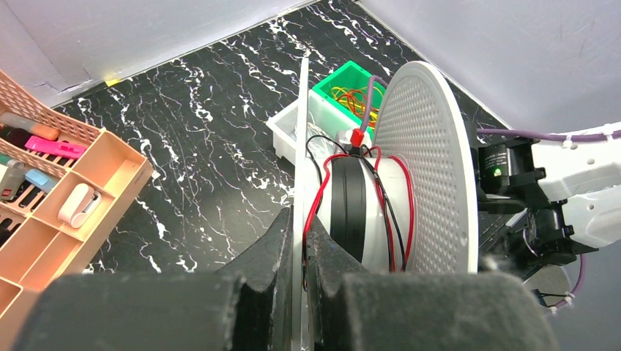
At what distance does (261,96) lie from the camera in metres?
0.689

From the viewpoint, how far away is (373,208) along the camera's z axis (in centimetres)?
16.6

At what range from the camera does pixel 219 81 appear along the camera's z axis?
27.60 inches

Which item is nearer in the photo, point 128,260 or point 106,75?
point 128,260

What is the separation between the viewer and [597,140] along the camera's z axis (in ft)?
1.015

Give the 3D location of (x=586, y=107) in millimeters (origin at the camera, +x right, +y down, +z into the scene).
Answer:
(548, -139, 608)

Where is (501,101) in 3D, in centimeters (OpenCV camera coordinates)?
(46.1, -18.2, 73.5)

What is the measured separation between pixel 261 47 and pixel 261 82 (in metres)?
0.112

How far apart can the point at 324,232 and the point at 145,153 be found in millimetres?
580

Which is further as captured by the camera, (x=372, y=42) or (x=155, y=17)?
(x=372, y=42)

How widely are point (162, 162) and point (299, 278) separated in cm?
55.9

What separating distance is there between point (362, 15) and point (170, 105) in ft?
1.832

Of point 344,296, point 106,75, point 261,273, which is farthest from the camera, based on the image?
point 106,75

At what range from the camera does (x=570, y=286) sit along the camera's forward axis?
1.794 ft

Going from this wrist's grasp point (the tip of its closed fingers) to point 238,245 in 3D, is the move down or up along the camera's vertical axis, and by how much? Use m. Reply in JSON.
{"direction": "down", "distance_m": 0.095}

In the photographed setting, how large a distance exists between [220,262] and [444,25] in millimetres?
735

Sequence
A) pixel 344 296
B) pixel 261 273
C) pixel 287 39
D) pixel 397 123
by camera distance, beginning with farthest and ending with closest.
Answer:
pixel 287 39
pixel 397 123
pixel 261 273
pixel 344 296

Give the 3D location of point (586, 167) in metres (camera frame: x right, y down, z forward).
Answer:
(0.280, -0.011, 0.310)

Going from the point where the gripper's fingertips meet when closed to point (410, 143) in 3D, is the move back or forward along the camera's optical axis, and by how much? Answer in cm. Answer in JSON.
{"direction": "forward", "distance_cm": 2.6}

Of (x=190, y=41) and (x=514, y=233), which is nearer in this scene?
(x=514, y=233)

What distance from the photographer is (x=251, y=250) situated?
96 millimetres

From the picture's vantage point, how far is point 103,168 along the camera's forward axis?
539mm

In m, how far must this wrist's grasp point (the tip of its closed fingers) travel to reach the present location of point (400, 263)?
0.060

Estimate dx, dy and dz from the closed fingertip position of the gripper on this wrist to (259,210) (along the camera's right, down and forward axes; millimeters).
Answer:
(-78, 39, 416)

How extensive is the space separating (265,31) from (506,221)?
0.688 metres

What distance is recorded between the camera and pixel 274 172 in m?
0.604

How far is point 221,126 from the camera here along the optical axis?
0.644 metres
